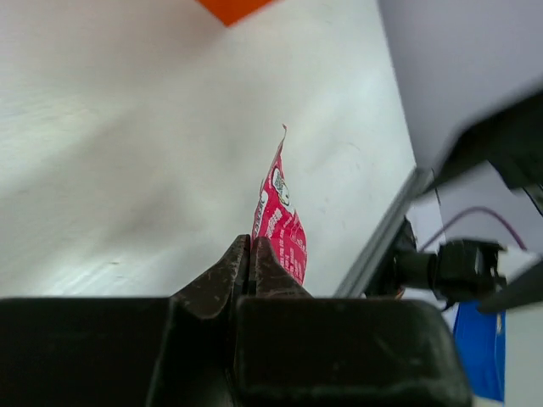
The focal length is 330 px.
Need depth of the spot at 361,210 from the camera. 48.4 centimeters
Say how far the spot at 66,109 is from the spot at 361,210. 39.1 centimeters
What is the depth value of the spot at 15,30? 18.3 centimeters
Kindly provide the distance between the spot at 181,233 and the spot at 316,98. 24.8 centimeters
